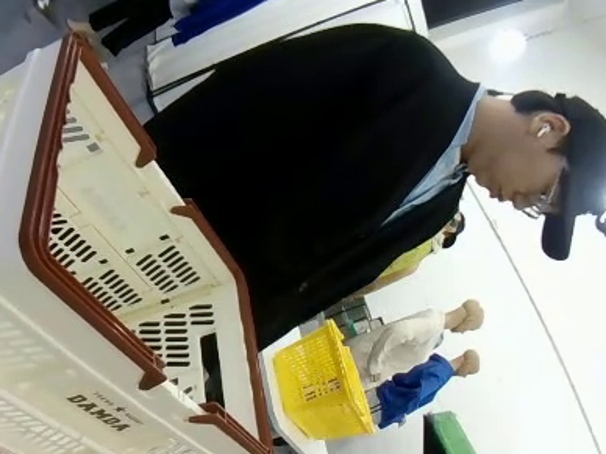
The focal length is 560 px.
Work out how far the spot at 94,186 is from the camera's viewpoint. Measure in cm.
It's roughly 54.4 cm from the lens.
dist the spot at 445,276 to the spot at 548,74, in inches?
I'd say 82.7 in.
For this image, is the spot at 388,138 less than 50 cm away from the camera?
no
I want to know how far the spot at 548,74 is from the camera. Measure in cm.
Roughly 439.8 cm.
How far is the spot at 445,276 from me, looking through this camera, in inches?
Looks like 147.5 in.
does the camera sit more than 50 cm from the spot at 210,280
yes
